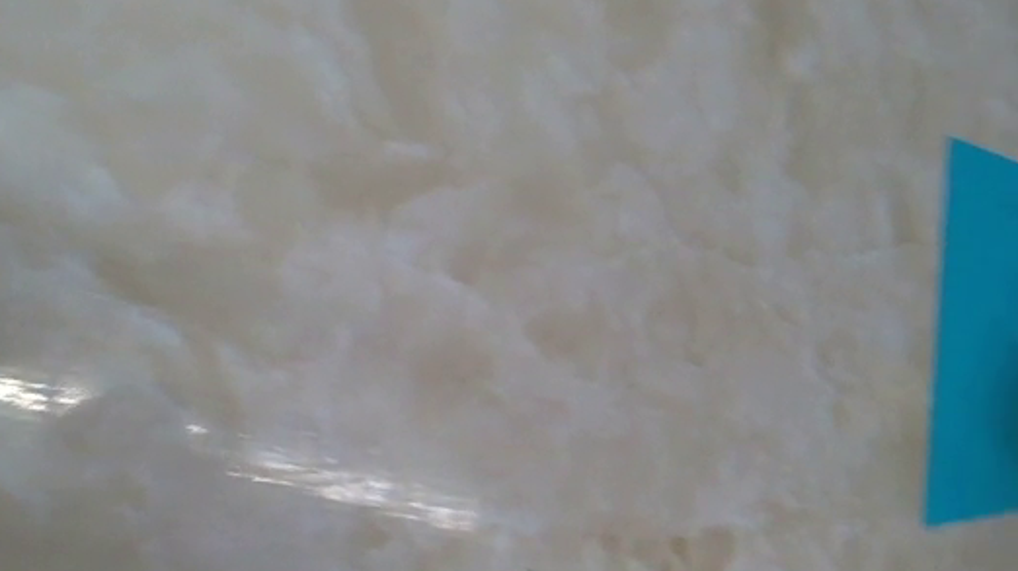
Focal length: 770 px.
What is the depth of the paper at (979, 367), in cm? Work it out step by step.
Physical size ≈ 19.8 cm
Edge pixels: (979, 149), (979, 517)
Size in pixels = 517 - 149 = 368 px
Distance = focal length × physical size / size in pixels = 770 × 19.8 / 368 = 41.4 cm
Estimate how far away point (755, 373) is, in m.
0.30
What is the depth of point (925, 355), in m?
0.37
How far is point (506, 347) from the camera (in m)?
0.24
